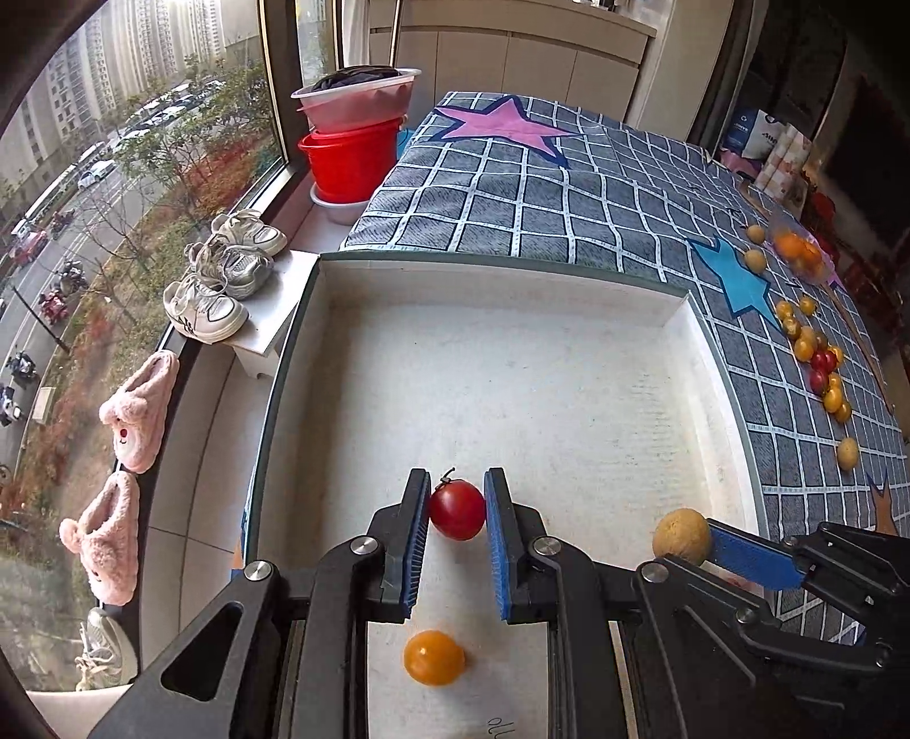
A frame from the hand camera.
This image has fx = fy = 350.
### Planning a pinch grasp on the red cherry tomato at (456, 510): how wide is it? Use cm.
2 centimetres

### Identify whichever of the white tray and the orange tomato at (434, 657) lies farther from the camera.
the white tray

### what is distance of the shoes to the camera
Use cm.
58 centimetres

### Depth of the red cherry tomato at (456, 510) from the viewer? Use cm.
11 centimetres

